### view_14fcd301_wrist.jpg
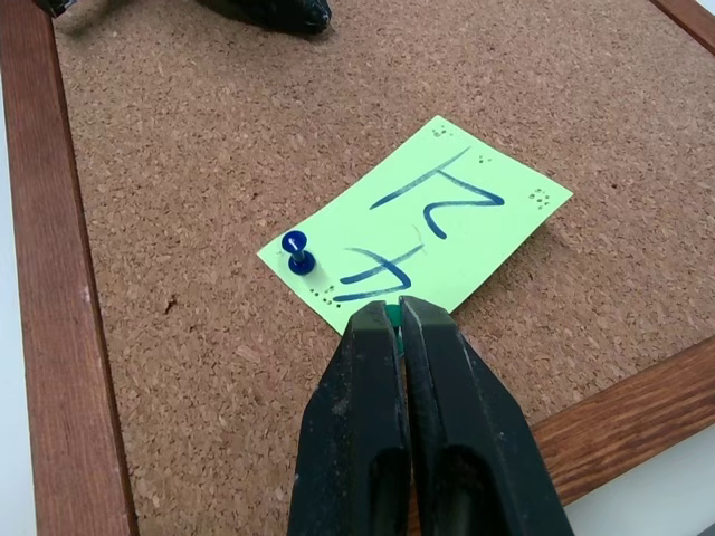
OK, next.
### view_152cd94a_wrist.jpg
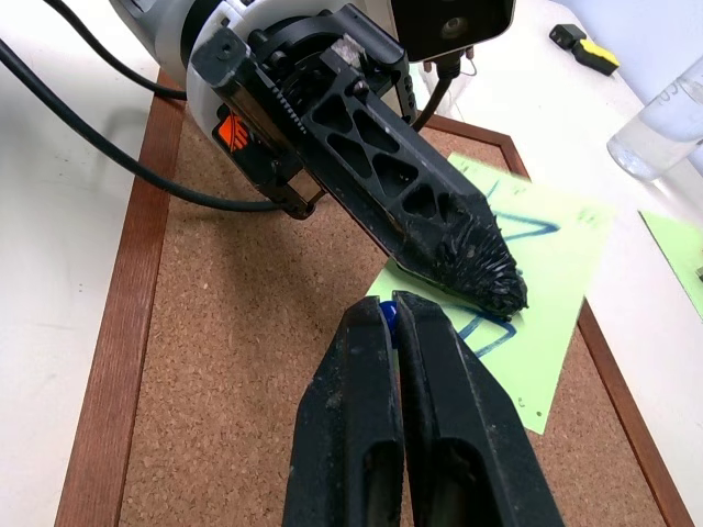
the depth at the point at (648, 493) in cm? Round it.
It's 23 centimetres away.
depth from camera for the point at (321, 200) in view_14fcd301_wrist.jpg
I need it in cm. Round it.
Looks like 14 centimetres.
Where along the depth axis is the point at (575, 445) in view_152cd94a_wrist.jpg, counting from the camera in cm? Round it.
Estimated at 23 centimetres.
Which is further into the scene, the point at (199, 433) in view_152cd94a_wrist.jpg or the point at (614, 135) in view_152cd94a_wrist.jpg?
The point at (614, 135) in view_152cd94a_wrist.jpg is further.
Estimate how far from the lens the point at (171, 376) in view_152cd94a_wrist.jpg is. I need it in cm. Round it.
About 17 centimetres from the camera.
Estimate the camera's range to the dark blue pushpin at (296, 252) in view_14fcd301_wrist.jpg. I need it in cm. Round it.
That's 12 centimetres.
